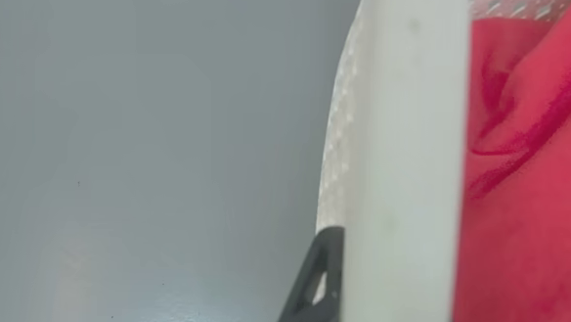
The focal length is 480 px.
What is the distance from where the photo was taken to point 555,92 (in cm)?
15.7

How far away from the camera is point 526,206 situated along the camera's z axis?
132 millimetres

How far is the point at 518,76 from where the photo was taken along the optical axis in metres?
0.156

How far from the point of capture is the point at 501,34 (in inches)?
6.85
